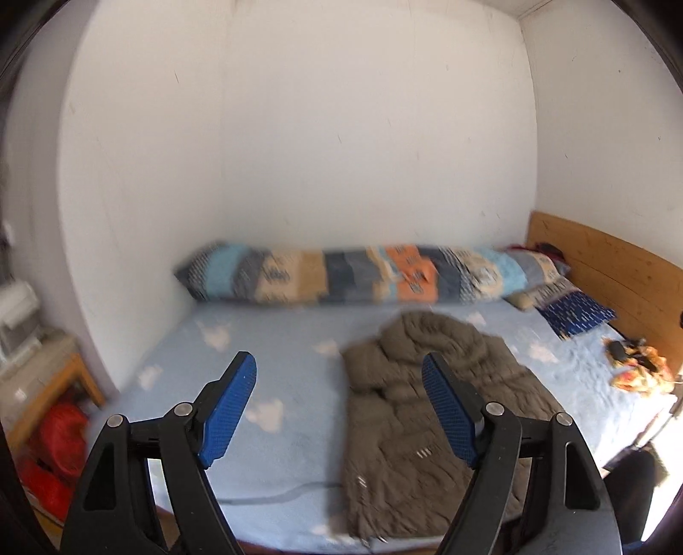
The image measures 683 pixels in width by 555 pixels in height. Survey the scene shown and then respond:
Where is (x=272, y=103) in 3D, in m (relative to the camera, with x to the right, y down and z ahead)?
(-0.349, -0.962, 1.125)

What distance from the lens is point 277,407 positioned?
1.814 ft

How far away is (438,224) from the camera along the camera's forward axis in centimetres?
140.9

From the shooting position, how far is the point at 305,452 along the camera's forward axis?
0.445 m

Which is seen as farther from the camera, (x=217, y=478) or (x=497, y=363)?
(x=497, y=363)

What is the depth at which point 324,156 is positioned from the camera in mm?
1253

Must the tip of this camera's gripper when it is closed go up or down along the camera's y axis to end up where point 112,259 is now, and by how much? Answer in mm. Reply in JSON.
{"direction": "up", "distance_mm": 109}

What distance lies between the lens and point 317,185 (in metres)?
1.314

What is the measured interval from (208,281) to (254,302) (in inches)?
7.97

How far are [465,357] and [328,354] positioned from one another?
15.22 inches

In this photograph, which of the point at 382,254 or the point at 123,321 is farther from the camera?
the point at 382,254

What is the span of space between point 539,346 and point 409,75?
144.0 cm

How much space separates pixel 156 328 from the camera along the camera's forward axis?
0.770 meters

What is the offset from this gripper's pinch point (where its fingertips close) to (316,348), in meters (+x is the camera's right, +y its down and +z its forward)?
(-0.066, 0.155, 0.653)

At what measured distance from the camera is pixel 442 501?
0.307 m

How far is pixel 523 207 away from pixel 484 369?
1.354 metres

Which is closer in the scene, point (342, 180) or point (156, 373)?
point (156, 373)

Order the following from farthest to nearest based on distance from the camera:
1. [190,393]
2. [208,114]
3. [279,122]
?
[279,122]
[208,114]
[190,393]

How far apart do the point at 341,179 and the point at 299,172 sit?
0.224m

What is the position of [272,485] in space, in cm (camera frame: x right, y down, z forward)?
(-12.1, 36.8, 37.2)

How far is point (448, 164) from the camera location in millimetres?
1268

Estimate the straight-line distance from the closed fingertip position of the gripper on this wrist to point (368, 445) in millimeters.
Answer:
402

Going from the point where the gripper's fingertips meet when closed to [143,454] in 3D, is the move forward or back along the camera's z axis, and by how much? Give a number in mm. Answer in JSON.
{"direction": "back", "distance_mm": 74}

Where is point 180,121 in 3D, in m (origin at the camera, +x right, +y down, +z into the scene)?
(-0.656, -0.679, 0.790)

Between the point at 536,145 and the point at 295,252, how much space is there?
5.597 feet

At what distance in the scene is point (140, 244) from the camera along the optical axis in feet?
2.249

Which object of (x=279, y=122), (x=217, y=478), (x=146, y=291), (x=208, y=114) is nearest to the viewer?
(x=217, y=478)
